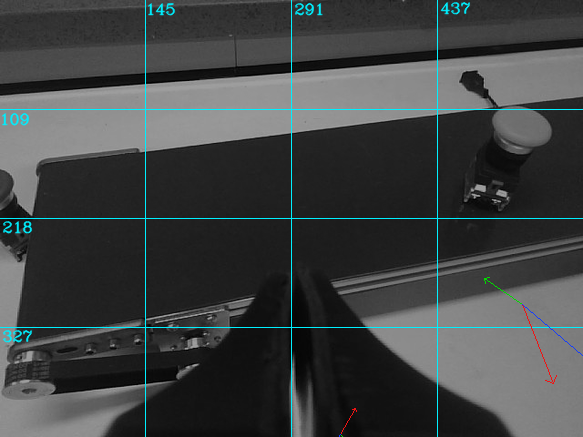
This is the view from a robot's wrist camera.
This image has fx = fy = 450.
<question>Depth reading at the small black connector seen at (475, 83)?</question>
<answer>I'd estimate 55.1 cm.</answer>
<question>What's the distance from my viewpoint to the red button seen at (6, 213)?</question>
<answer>Maybe 34.6 cm.</answer>
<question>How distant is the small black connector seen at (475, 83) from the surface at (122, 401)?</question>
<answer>I'd say 50.2 cm.</answer>
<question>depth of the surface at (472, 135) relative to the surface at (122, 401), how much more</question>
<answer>I'd say 9.0 cm.</answer>
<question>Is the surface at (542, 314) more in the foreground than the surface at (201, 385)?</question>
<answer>no</answer>
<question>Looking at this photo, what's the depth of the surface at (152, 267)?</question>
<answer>Somewhere near 30.4 cm.</answer>
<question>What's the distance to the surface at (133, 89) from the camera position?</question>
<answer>52.6 cm from the camera.</answer>
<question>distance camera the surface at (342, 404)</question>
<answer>Maybe 6.3 cm.</answer>
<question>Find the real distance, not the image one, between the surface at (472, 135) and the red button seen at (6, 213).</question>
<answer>Just about 39.0 cm.</answer>
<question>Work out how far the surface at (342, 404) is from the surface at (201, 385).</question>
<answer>The distance is about 2.1 cm.</answer>
